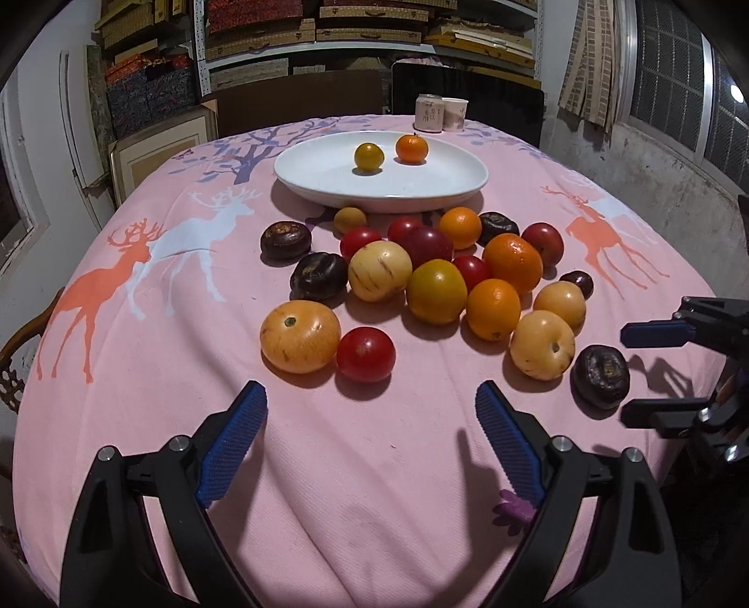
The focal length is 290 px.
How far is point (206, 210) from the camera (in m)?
0.284
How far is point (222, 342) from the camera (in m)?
0.154
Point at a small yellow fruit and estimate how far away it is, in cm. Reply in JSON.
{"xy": [369, 156], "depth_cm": 32.2}
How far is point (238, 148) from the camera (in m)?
0.467
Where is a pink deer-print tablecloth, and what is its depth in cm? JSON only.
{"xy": [140, 327], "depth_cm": 16.8}
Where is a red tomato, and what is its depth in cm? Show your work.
Position in the image: (366, 354)
Edge pixels: (336, 355), (395, 355)
Span in pixels = 395 − 336 = 59 px
Actual span ≈ 2.9 cm
Distance = focal length × actual span ÷ span in pixels = 290 × 2.9 ÷ 59 = 14.3 cm
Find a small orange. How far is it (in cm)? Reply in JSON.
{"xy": [412, 148], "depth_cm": 34.5}
